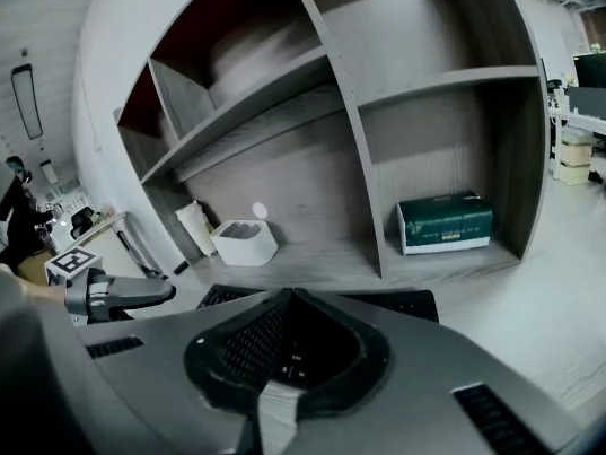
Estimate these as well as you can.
How wide is the white container at pixel [246, 243], so I know how far to open the claw?
roughly 129 millimeters
Looking at this photo, what's the depth of the white container at pixel [246, 243]?
roughly 410 millimeters
